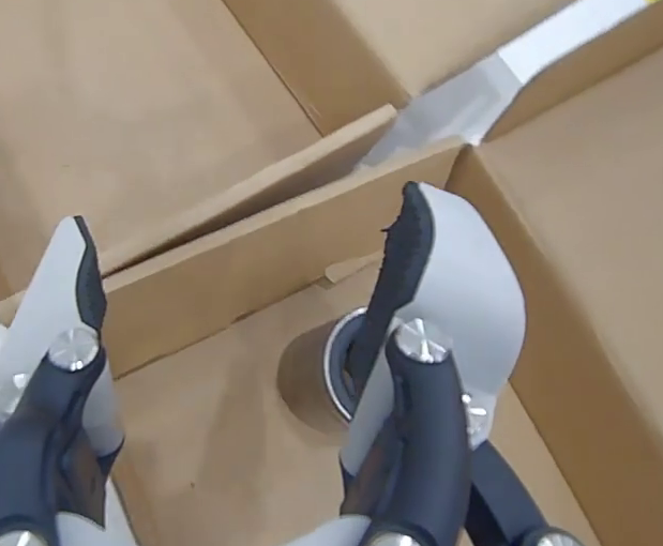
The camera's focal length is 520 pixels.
- Tell me how far into the scene the spot at column 269, row 132 sits, measured from the camera. Report lengths in millimetres.
- 296 millimetres
- How far is the spot at column 349, row 135 from where the picture was taken? Report lengths in millimetres.
- 240 millimetres
- Which of the spot at column 526, row 422 and the spot at column 579, row 184 is at the greater distance from the camera?
- the spot at column 526, row 422
- What's the length of the vector from the spot at column 277, row 40 to the spot at column 19, row 25? Report lengths in millimetres.
- 156 millimetres
- How much distance separates the camera from the spot at column 277, row 40? Report lengths in millimetres.
- 293 millimetres
- What's the camera's distance to the spot at column 85, row 136? Report lengths in millimetres.
- 261 millimetres
- How far into the scene is the spot at column 19, row 25, counting from the camera? Report lengths in millimetres.
- 263 millimetres
